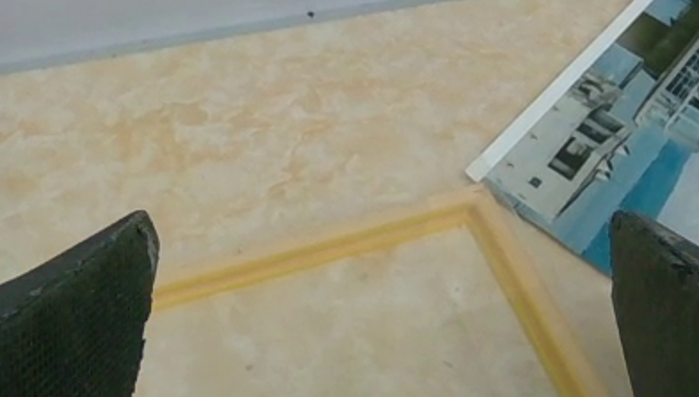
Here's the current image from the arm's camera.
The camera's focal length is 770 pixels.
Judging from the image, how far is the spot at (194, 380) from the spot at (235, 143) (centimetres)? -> 19.4 centimetres
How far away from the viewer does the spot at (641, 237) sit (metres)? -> 0.129 metres
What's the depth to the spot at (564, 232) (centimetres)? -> 58.1 centimetres
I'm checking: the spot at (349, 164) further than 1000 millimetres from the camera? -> no
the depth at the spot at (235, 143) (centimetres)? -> 61.3 centimetres
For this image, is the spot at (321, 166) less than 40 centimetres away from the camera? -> no
